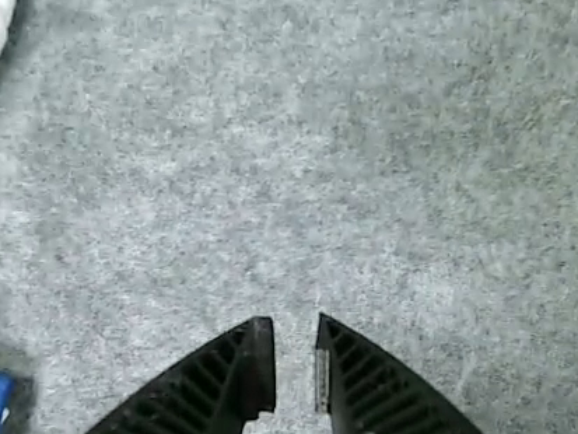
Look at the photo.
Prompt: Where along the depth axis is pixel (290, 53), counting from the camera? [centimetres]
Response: From where the picture was taken, pixel (290, 53) is about 17.3 centimetres away.

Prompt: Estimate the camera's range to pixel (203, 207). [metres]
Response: In camera coordinates, pixel (203, 207) has a depth of 0.182 metres.

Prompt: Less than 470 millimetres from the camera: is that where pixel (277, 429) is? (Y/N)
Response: Y

